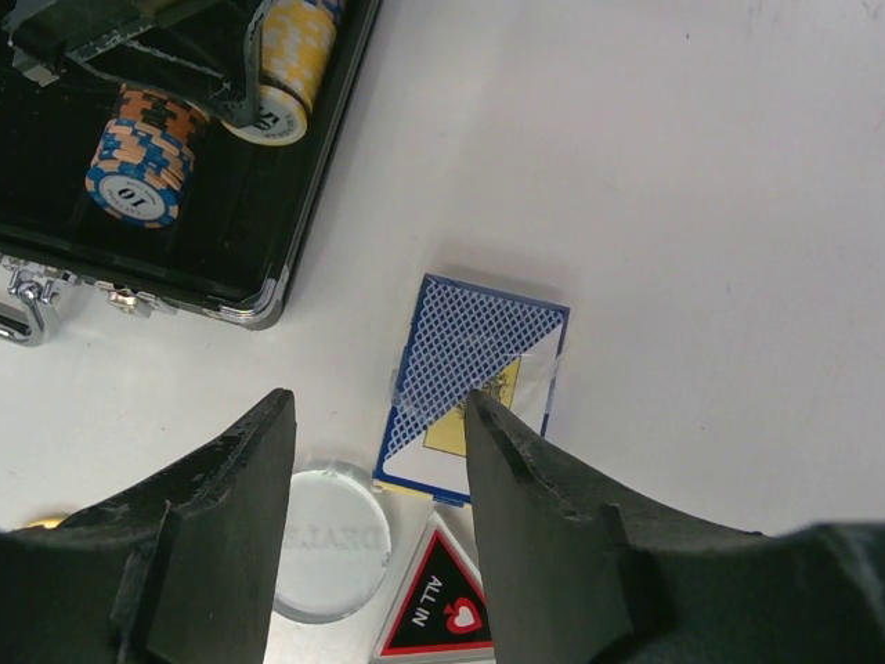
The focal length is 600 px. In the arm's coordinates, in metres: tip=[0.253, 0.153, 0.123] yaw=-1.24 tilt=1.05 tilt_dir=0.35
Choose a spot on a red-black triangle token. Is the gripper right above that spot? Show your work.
Red-black triangle token: pixel (436, 625)
Going straight down, the gripper lands at: (390, 411)
Offset right in the image ~ 0.018 m
Offset up in the image ~ -0.088 m
Image right, in the arm's axes = (cos(yaw), sin(yaw)) = (cos(-1.24), sin(-1.24)) = (0.325, -0.946)
Image up, in the arm's axes = (-sin(yaw), cos(yaw)) = (0.946, 0.325)
Move = offset right * image right + offset up * image up = 0.018 * (0.325, -0.946) + (-0.088) * (0.946, 0.325) = (-0.077, -0.046) m
Target = tip + move = (0.253, 0.153) + (-0.077, -0.046) = (0.176, 0.107) m
Distance to move = sqrt((-0.077)**2 + (-0.046)**2) = 0.090 m
Lined up (within 0.02 m)? 0.090 >= 0.02, so no
